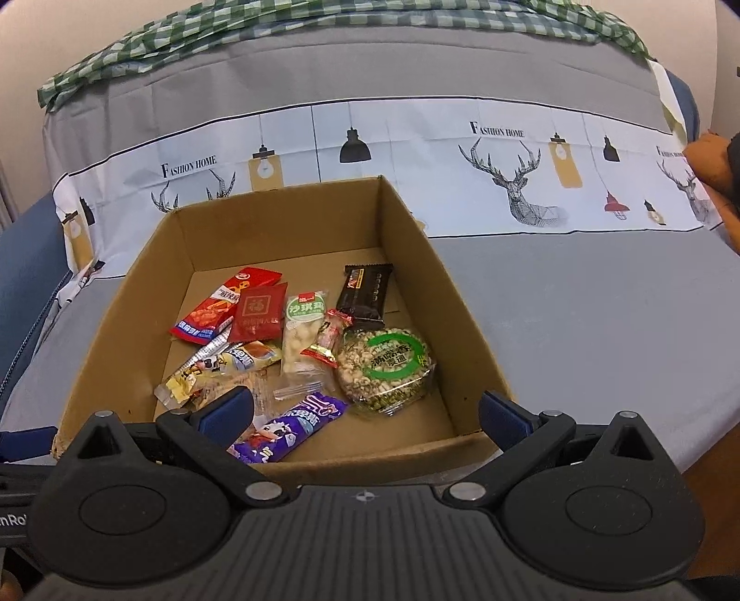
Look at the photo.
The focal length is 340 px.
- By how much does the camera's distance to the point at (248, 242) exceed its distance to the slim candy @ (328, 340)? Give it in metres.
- About 0.144 m
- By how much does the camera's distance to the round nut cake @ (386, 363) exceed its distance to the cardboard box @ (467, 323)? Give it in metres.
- About 0.065 m
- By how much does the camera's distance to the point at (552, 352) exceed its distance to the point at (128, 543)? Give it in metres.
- About 0.300 m
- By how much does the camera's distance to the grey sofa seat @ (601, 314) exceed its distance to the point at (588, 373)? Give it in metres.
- About 0.067 m
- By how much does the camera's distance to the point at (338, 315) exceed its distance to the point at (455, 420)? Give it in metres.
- About 0.065 m
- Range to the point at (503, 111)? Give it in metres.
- About 0.588 m
